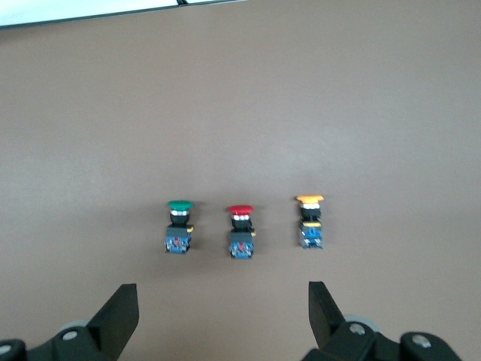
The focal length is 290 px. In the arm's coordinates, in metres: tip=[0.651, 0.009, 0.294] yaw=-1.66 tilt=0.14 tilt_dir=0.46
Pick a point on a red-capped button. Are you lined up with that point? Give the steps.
Red-capped button: pixel (241, 210)
Spot straight below the gripper: (247, 222)
Error right in the picture ~ -0.009 m
Error up in the picture ~ 0.018 m
Picture right, in the arm's axes = (cos(yaw), sin(yaw)) = (cos(-1.66), sin(-1.66)) = (-0.089, -0.996)
Picture up, in the arm's axes = (-sin(yaw), cos(yaw)) = (0.996, -0.089)
Move = error right * picture right + error up * picture up = -0.009 * (-0.089, -0.996) + 0.018 * (0.996, -0.089) = (0.019, 0.007) m
Target = tip + move = (0.651, 0.009) + (0.019, 0.007) = (0.670, 0.016) m
Distance to move = sqrt(0.019**2 + 0.007**2) = 0.02025 m
Lined up (within 0.02 m)? 0.02025 >= 0.02, so no
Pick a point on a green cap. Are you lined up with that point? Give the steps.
Green cap: pixel (181, 206)
Spot straight below the gripper: (247, 222)
Error right in the picture ~ -0.100 m
Error up in the picture ~ 0.024 m
Picture right, in the arm's axes = (cos(yaw), sin(yaw)) = (cos(-1.66), sin(-1.66)) = (-0.089, -0.996)
Picture up, in the arm's axes = (-sin(yaw), cos(yaw)) = (0.996, -0.089)
Move = error right * picture right + error up * picture up = -0.100 * (-0.089, -0.996) + 0.024 * (0.996, -0.089) = (0.033, 0.097) m
Target = tip + move = (0.651, 0.009) + (0.033, 0.097) = (0.684, 0.106) m
Distance to move = sqrt(0.033**2 + 0.097**2) = 0.102 m
Lined up (within 0.02 m)? 0.102 >= 0.02, so no
